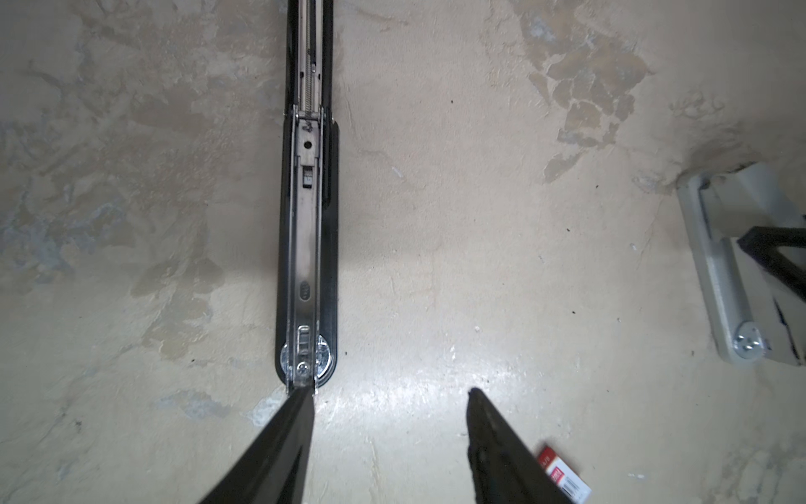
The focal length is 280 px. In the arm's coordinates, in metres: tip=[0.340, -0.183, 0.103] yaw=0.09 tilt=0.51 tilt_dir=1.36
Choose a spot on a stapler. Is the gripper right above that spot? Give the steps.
Stapler: pixel (307, 262)
Going straight down, the gripper lands at: (361, 330)
Gap right in the image ≈ -0.030 m
Gap up in the image ≈ 0.043 m
Image right, in the arm's axes = (cos(yaw), sin(yaw)) = (cos(0.09), sin(0.09)) = (0.996, 0.090)
Image up, in the arm's axes = (-sin(yaw), cos(yaw)) = (-0.090, 0.996)
Move = gap right · image right + gap up · image up = -0.030 · (0.996, 0.090) + 0.043 · (-0.090, 0.996) = (-0.034, 0.040) m
Goal = tip + move = (0.340, -0.183) + (-0.034, 0.040) = (0.306, -0.143) m
Length of the move = √((-0.034)² + 0.040²) = 0.052 m
Lined up (within 0.02 m)? 0.052 ≥ 0.02, so no
